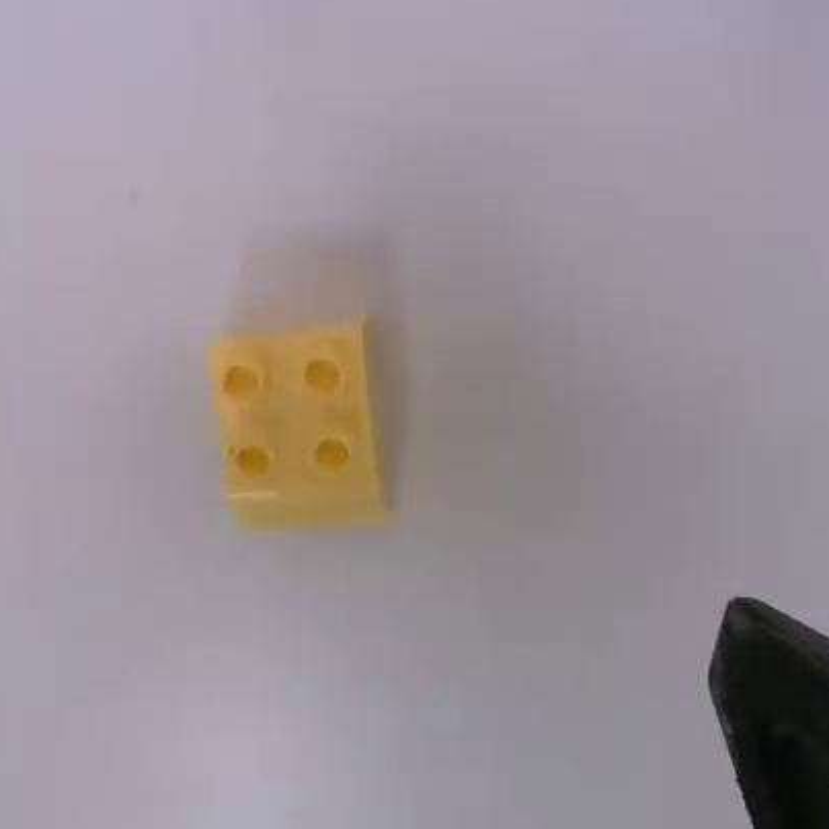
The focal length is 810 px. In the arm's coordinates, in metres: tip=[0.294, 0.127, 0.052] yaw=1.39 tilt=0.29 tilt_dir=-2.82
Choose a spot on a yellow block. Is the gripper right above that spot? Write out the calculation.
Yellow block: pixel (302, 427)
Going straight down, the gripper lands at: (375, 465)
Error right in the picture ~ -0.014 m
Error up in the picture ~ 0.008 m
Picture right, in the arm's axes = (cos(yaw), sin(yaw)) = (cos(1.39), sin(1.39)) = (0.180, 0.984)
Picture up, in the arm's axes = (-sin(yaw), cos(yaw)) = (-0.984, 0.180)
Move = error right * picture right + error up * picture up = -0.014 * (0.180, 0.984) + 0.008 * (-0.984, 0.180) = (-0.010, -0.012) m
Goal = tip + move = (0.294, 0.127) + (-0.010, -0.012) = (0.284, 0.115) m
Distance to move = sqrt((-0.010)**2 + (-0.012)**2) = 0.016 m
Lined up (within 0.02 m)? 0.016 < 0.02, so yes
